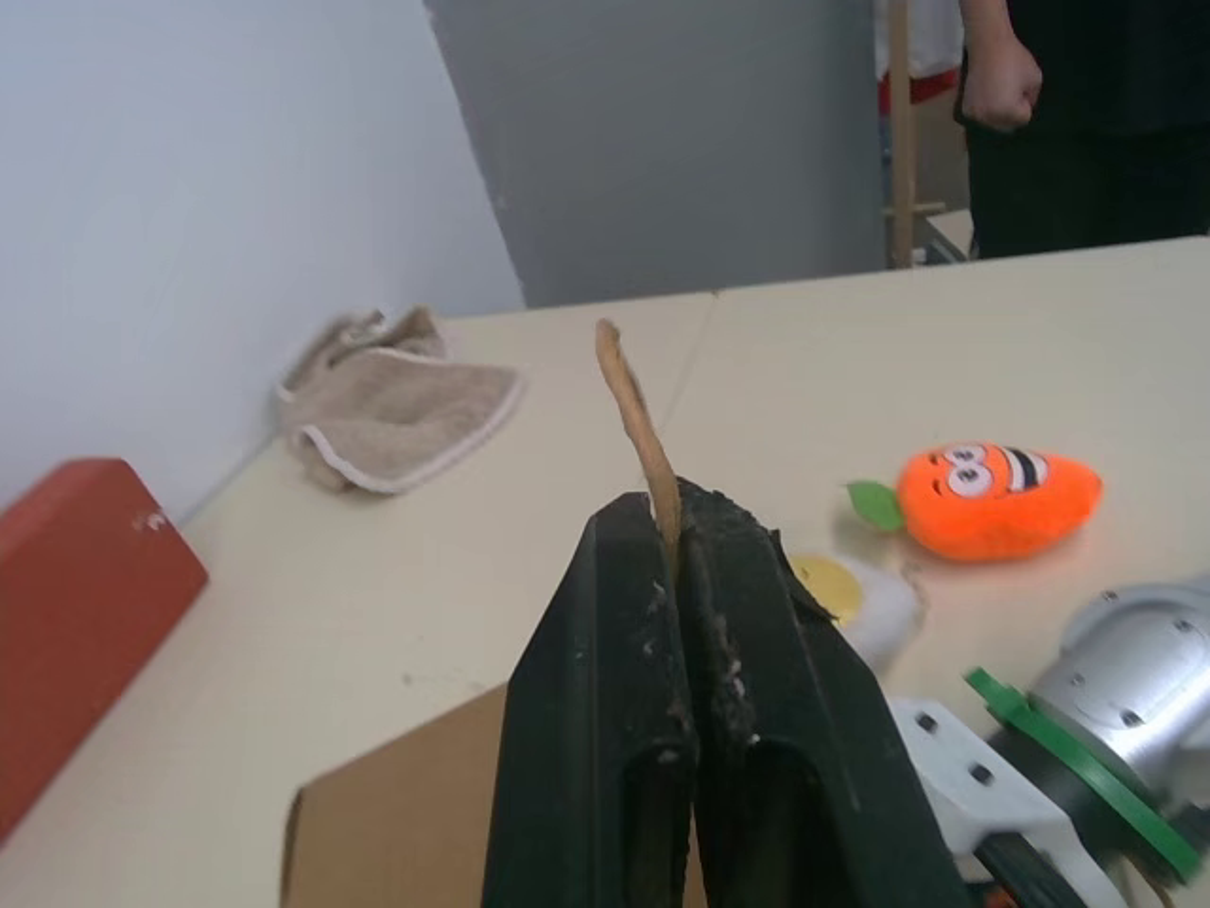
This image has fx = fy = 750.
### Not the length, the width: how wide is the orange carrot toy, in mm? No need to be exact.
58 mm

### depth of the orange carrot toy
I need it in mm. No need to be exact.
355 mm

